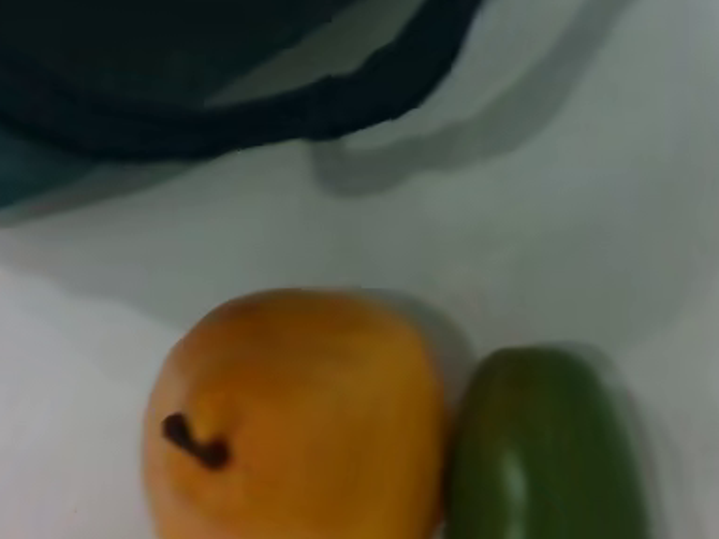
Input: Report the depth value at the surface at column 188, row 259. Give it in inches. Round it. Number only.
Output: 12
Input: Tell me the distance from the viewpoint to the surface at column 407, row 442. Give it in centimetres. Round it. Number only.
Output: 24
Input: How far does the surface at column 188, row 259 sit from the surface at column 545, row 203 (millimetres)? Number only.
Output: 97
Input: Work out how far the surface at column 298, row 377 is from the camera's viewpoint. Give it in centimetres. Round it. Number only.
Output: 23
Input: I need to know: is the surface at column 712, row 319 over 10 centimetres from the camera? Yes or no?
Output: Yes.
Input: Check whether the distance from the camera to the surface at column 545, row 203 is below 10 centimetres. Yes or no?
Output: No.
